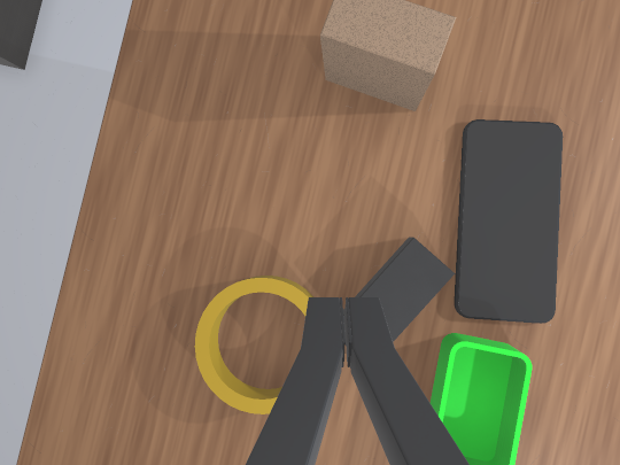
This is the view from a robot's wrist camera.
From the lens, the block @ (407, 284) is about 0.329 m away.
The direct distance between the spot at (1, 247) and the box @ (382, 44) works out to 1.402 m.
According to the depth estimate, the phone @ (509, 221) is 0.345 m from the camera.
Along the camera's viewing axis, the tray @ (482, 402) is 0.349 m out.
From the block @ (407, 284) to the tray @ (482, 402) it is 0.108 m.
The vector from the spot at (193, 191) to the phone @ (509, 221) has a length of 0.239 m.
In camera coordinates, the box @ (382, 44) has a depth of 0.281 m.
